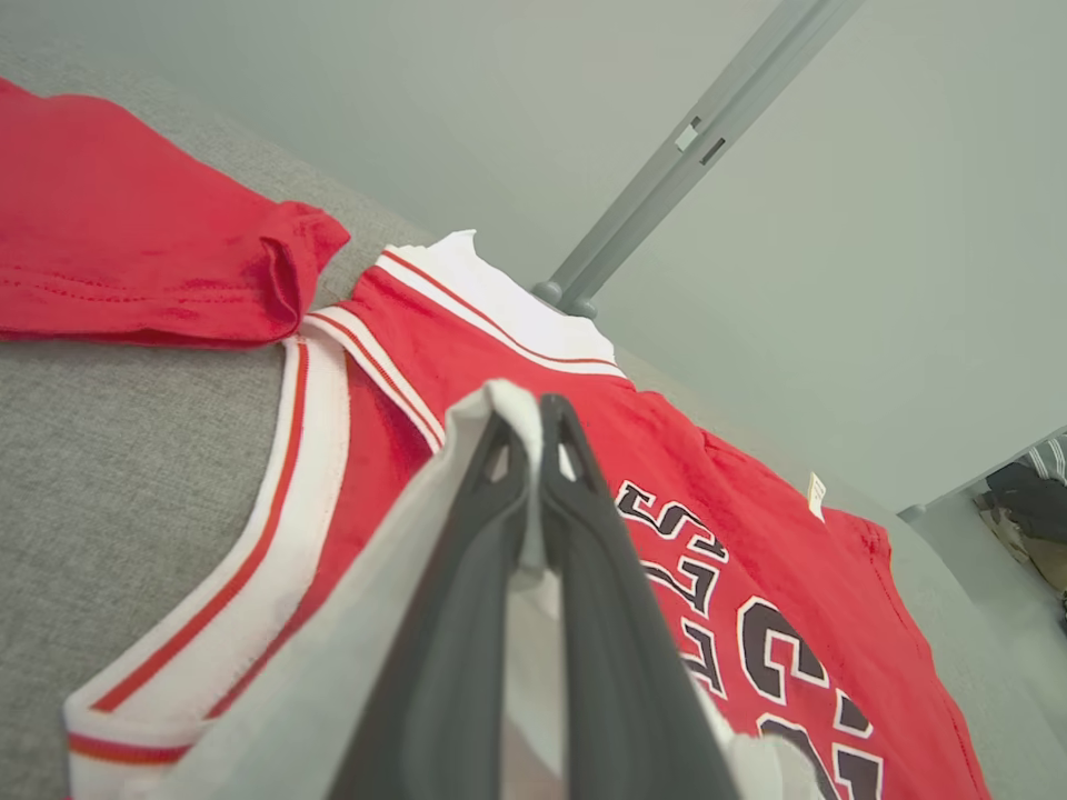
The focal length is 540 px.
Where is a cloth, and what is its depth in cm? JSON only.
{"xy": [1056, 518], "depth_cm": 213.9}
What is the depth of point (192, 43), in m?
0.49
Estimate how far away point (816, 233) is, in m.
0.63
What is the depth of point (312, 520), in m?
0.16
